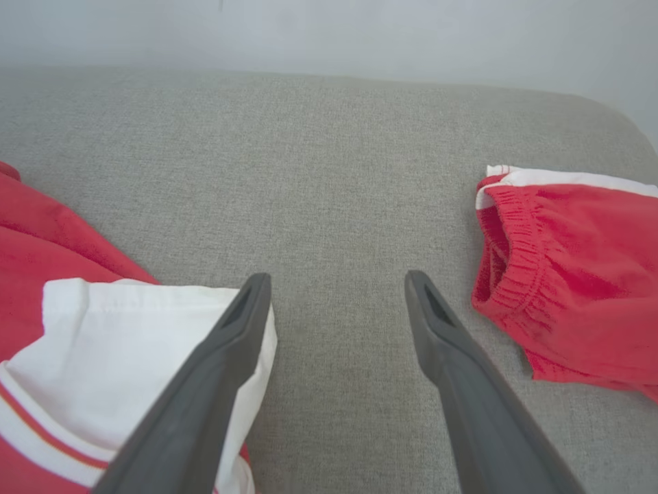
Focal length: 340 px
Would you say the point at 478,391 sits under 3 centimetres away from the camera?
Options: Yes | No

No

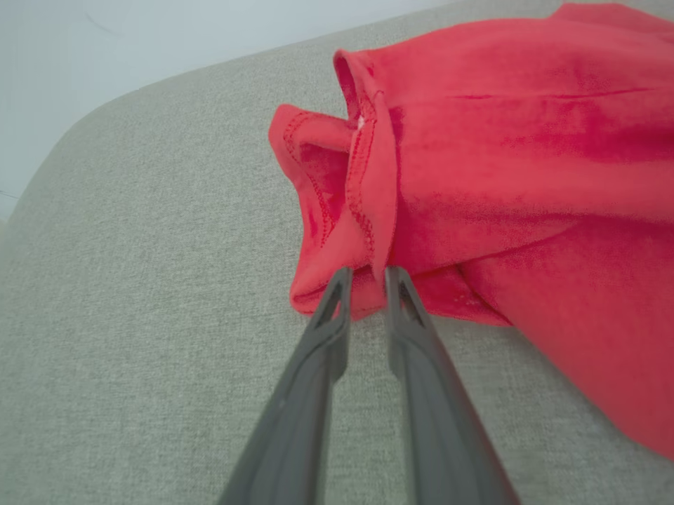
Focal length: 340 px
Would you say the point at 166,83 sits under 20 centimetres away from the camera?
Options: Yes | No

No

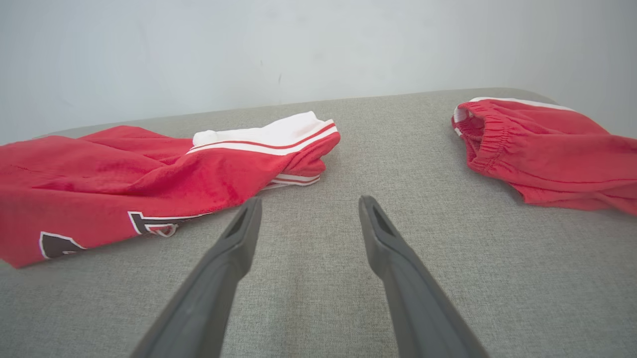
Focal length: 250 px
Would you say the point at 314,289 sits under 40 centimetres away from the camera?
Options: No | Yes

Yes

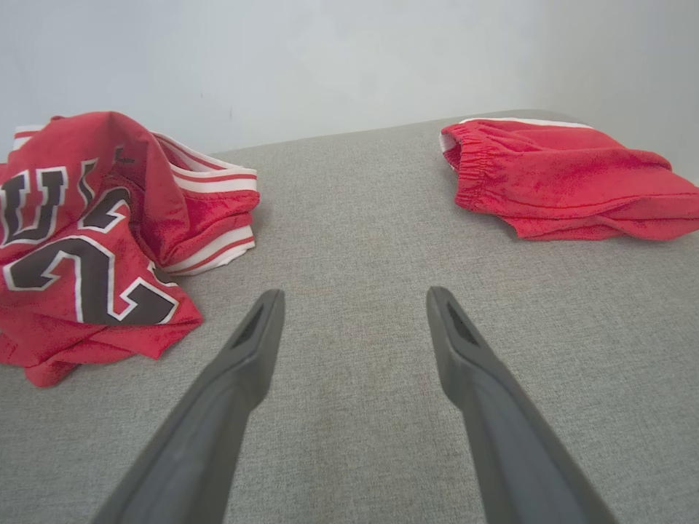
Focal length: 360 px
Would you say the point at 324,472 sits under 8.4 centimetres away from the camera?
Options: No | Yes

No

